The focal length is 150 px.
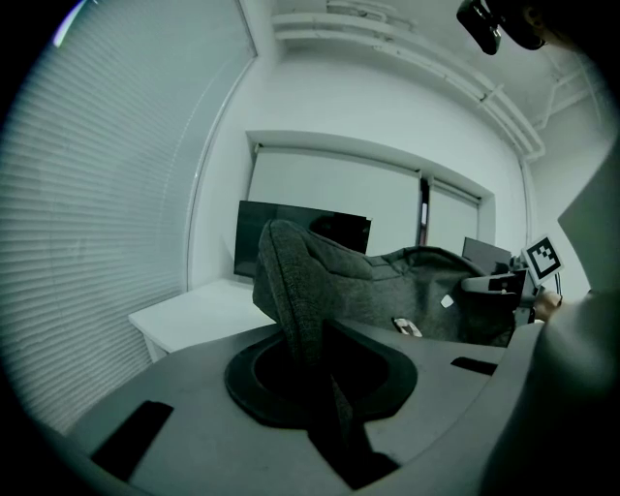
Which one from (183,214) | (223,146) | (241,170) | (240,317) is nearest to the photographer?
(240,317)

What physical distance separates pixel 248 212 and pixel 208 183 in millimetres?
304

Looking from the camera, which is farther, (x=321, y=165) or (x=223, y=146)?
(x=321, y=165)

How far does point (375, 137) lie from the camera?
30.97 inches

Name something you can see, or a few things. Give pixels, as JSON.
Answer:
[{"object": "backpack", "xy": [291, 281]}]

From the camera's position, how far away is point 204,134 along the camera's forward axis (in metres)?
0.53

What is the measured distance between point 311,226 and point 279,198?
47.7 cm

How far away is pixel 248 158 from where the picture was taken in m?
0.93

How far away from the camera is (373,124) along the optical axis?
2.571 ft

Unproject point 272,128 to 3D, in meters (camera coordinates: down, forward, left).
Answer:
(-0.794, 0.798, 0.261)

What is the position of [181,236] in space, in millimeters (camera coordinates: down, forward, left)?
(-51, 566, 626)

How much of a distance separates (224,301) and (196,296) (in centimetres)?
14.8

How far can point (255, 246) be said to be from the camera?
658mm

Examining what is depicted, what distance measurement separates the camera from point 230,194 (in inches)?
32.69

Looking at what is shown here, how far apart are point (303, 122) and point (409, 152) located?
73.9 cm

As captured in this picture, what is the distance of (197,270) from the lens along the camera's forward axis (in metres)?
0.66

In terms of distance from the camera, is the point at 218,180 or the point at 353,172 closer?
the point at 218,180

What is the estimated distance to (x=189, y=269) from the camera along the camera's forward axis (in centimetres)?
61.6
